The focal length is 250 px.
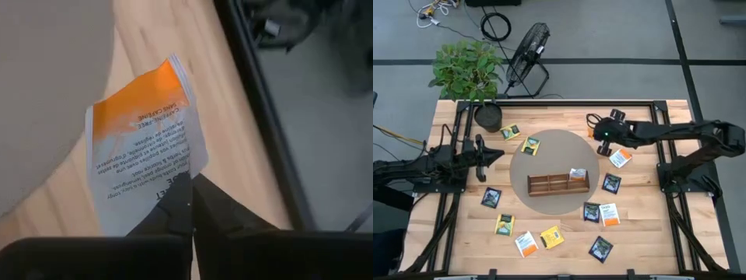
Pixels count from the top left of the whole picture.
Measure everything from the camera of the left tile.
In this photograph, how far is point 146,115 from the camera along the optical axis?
116 millimetres

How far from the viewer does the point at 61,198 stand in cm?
17.3

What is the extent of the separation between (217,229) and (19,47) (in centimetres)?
18.9

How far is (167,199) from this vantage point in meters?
0.078

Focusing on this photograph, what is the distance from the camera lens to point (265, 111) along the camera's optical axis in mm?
294

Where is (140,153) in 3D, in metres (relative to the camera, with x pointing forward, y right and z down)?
(0.114, -0.021, 0.006)

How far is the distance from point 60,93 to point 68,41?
0.145ft

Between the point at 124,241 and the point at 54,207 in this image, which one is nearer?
the point at 124,241

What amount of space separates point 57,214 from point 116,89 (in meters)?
0.108

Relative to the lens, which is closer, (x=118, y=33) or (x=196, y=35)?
(x=118, y=33)

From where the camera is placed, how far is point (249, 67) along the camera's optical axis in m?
0.291

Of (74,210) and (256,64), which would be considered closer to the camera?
(74,210)

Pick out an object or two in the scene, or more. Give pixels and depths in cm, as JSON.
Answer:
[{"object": "white-and-orange sachet", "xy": [146, 155], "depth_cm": 11.4}]

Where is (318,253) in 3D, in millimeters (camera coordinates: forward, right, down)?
(37, 19, 16)

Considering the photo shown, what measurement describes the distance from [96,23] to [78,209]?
15.3cm

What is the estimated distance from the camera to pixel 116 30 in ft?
0.721

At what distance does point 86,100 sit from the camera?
0.636ft

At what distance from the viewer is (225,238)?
0.062 m
